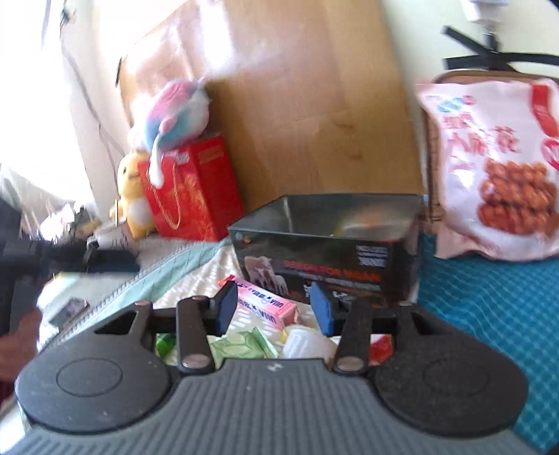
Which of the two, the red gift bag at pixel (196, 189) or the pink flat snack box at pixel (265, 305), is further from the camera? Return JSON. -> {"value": "red gift bag"}
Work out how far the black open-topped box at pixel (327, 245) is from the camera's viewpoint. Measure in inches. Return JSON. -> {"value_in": 8.8}
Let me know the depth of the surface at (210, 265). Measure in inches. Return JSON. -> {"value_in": 14.8}
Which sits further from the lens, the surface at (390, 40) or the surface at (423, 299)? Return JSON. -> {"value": "surface at (390, 40)"}
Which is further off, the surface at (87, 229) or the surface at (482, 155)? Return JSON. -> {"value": "surface at (87, 229)"}
